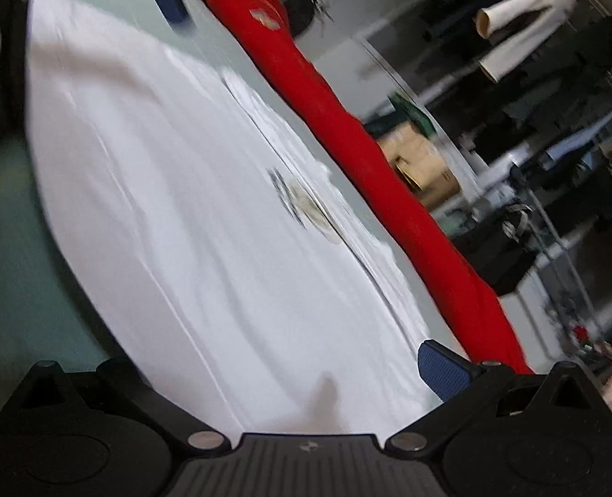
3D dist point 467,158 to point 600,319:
6 feet
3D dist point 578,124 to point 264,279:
8 feet
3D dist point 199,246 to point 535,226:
8 feet
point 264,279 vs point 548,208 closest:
point 264,279
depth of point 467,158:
8 feet
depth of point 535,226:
7 feet
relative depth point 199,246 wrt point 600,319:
-6 feet
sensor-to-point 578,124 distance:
5 feet
